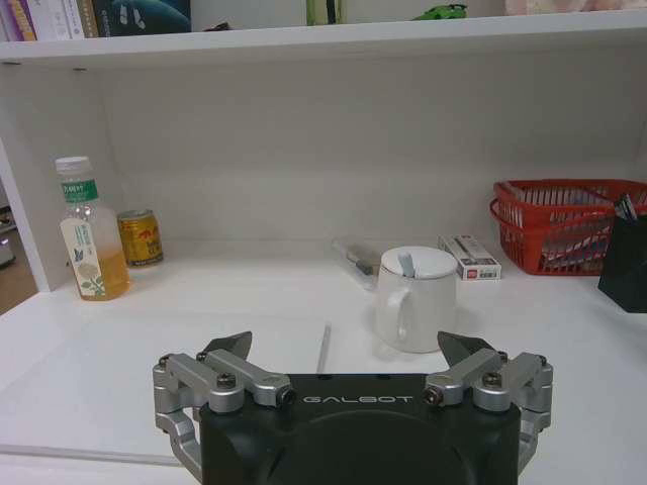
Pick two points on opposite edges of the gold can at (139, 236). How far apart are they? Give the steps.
Real size ≈ 9.5 cm
Edge pixels: (135, 210), (145, 265)
Size in the image = sqrt((145 - 135)^2 + (265 - 210)^2) = 56 px
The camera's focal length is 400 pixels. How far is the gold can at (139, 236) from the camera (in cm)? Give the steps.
Distance = focal length * real size / size in the image = 400 * 9.5 / 56 = 67.9 cm
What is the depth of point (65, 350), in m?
0.451
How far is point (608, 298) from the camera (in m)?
0.540
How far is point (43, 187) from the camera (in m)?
0.601
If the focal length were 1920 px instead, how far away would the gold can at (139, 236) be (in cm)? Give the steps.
Distance = focal length * real size / size in the image = 1920 * 9.5 / 56 = 325.7 cm
